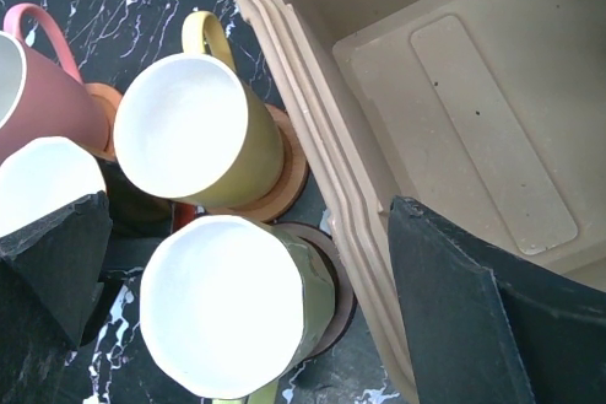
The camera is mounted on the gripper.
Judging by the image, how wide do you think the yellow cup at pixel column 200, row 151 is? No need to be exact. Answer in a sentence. My estimate is 83 mm.
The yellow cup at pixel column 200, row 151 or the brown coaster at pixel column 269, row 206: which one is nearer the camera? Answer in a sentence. The yellow cup is nearer.
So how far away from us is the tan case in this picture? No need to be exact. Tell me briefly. About 341 mm from the camera.
